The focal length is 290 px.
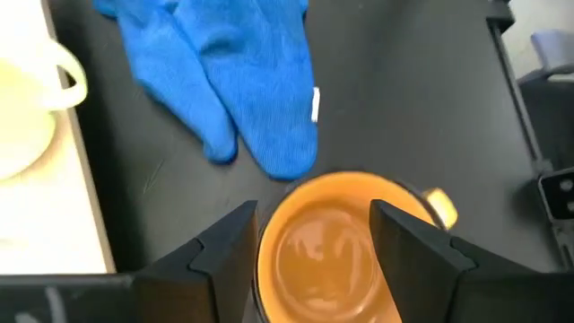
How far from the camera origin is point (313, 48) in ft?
1.012

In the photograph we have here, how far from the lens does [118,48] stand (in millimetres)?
299

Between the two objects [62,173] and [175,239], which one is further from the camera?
[175,239]

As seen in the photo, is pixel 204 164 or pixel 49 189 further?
pixel 204 164

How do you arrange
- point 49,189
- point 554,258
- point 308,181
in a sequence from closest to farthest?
point 308,181 < point 49,189 < point 554,258

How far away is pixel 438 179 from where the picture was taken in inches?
10.52

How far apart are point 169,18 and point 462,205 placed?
1.047 ft

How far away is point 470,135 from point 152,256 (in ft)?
1.025

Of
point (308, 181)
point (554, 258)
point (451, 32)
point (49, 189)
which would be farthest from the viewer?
point (451, 32)

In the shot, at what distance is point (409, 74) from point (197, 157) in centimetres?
23.1

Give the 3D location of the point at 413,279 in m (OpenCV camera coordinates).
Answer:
(0.033, 0.030, 0.076)

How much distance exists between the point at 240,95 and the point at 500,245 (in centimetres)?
26.2

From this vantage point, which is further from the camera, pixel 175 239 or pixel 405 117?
pixel 405 117

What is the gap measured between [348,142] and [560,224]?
0.601ft

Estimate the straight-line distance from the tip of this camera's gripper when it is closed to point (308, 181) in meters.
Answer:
0.057

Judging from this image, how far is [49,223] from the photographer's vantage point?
200 mm

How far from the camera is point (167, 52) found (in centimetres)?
25.1

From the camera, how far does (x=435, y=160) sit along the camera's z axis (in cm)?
27.3

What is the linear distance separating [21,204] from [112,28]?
0.664 ft

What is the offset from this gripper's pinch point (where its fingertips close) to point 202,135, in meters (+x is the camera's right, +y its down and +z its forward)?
(-0.083, -0.043, 0.133)

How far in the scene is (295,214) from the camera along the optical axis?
17.7cm

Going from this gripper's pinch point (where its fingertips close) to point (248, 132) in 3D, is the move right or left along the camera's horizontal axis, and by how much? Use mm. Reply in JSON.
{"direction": "left", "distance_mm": 46}

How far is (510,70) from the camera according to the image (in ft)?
1.017

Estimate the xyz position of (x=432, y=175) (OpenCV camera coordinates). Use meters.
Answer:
(0.133, 0.010, 0.269)

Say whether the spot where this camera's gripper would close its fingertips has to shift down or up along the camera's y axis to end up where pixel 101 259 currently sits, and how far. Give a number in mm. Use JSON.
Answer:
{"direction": "down", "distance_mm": 46}

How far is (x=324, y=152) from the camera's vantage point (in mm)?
272

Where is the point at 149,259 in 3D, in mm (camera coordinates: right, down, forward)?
(-116, 79, 238)
